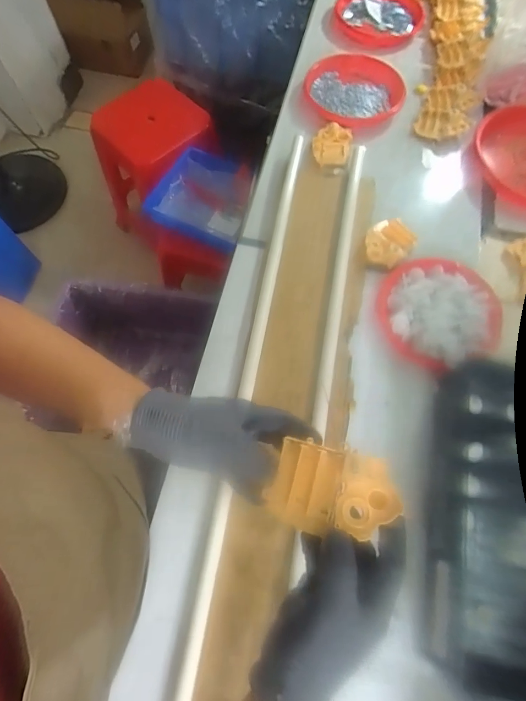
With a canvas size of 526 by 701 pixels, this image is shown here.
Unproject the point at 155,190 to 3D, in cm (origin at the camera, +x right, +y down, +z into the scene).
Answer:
(-30.0, -44.6, 103.5)

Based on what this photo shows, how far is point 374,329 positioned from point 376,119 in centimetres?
46.5

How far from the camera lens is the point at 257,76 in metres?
1.234

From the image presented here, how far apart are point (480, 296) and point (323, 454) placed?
0.425 m

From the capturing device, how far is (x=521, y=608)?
0.438 metres

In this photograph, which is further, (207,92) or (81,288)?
(207,92)

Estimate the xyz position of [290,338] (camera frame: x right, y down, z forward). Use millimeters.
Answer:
(43, -19, 576)

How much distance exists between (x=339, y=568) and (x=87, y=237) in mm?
1842

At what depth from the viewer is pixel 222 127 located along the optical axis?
1414mm

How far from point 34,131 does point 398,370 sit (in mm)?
2180

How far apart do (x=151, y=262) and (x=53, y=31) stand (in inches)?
52.32

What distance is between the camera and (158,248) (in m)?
1.063

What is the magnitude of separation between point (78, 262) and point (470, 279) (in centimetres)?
168.9

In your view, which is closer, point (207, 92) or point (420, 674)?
point (420, 674)

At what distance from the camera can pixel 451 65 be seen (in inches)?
30.45

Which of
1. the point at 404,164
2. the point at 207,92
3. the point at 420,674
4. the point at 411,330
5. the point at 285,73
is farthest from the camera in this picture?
the point at 207,92

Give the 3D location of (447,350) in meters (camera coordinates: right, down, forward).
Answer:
(0.269, 0.000, 0.539)

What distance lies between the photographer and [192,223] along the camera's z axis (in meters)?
0.984

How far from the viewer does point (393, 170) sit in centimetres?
74.5

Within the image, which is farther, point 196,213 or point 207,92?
point 207,92

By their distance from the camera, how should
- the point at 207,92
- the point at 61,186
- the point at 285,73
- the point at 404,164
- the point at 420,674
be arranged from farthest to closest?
the point at 61,186, the point at 207,92, the point at 285,73, the point at 404,164, the point at 420,674

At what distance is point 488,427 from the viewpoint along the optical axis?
51.3cm

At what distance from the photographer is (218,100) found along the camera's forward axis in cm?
134.0
